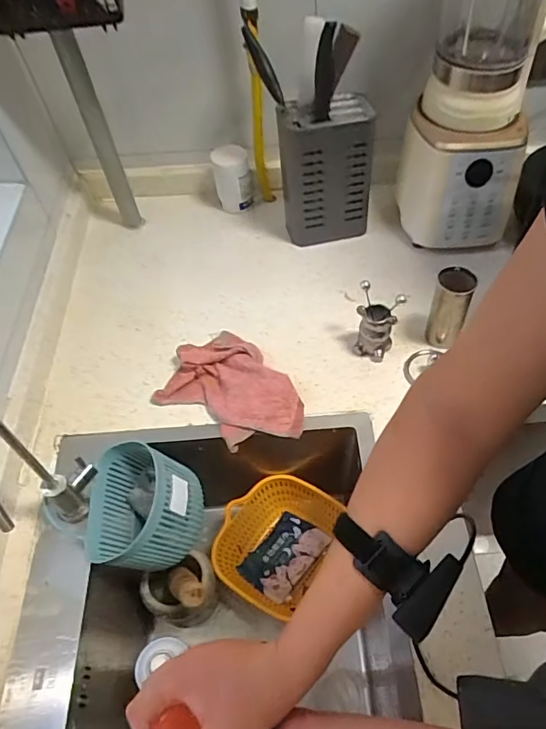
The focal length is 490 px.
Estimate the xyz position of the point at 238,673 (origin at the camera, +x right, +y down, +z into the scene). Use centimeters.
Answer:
(-2.6, 23.7, 35.1)

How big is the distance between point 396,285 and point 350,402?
26.4 centimetres

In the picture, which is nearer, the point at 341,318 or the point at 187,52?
the point at 341,318

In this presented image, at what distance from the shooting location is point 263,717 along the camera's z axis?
0.338m

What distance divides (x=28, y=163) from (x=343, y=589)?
0.837 m

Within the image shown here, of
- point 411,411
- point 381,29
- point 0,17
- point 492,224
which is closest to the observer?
point 411,411

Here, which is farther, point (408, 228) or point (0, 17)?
point (408, 228)

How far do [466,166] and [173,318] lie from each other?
0.520 meters

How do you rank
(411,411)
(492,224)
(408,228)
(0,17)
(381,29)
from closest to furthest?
(411,411) < (0,17) < (381,29) < (492,224) < (408,228)

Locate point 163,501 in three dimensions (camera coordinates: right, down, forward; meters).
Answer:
(-0.132, 0.174, 0.613)

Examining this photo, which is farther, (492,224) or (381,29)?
(492,224)

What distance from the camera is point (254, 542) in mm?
789

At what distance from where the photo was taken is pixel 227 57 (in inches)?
39.08

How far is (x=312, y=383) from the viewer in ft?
2.460

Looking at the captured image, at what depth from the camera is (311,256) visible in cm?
93.8

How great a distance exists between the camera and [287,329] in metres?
0.826

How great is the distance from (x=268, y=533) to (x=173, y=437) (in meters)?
0.234

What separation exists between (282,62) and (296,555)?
82.5 centimetres

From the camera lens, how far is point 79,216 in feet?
3.180

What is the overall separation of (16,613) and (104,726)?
0.782 feet

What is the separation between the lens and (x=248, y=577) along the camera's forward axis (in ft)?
2.514

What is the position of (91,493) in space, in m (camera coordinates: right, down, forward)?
(-0.233, 0.174, 0.656)

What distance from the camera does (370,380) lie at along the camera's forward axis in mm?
741
